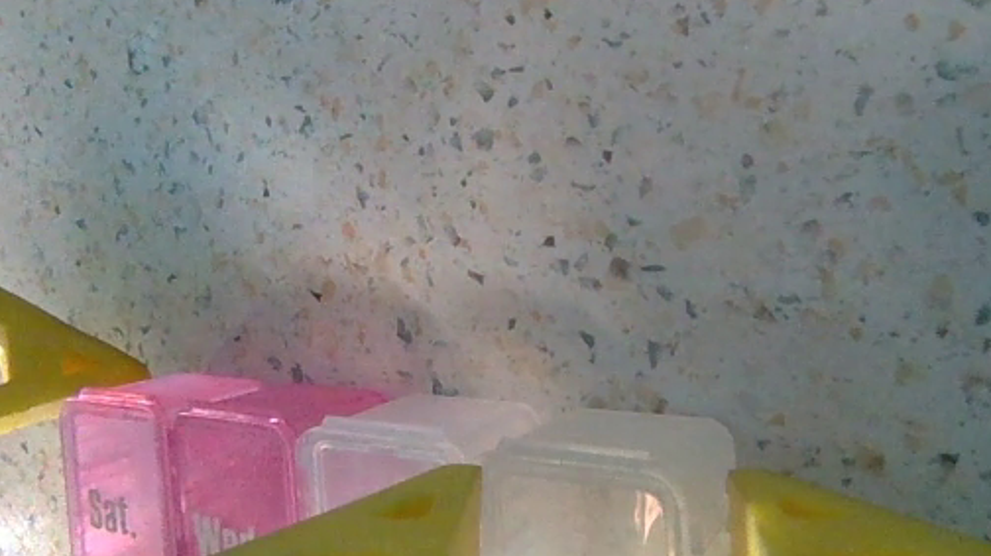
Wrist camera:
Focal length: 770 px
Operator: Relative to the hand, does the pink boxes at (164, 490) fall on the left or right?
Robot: Left, as far as I can tell.
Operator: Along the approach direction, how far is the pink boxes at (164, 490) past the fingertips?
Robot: The pink boxes at (164, 490) is 19 mm ahead.
